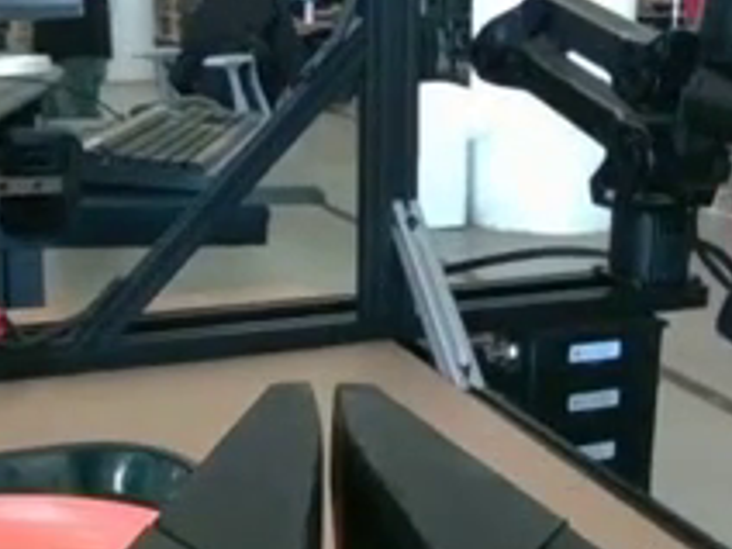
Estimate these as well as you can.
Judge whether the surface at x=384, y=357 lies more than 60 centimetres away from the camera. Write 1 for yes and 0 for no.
1
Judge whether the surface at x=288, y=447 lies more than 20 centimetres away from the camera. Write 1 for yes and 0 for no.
0
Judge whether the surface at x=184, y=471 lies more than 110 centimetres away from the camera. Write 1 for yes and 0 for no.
0
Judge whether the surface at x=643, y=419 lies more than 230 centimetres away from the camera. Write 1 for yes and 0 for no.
0
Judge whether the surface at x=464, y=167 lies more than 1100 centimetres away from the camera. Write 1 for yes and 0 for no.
0
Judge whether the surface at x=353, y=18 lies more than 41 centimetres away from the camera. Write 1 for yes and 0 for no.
1
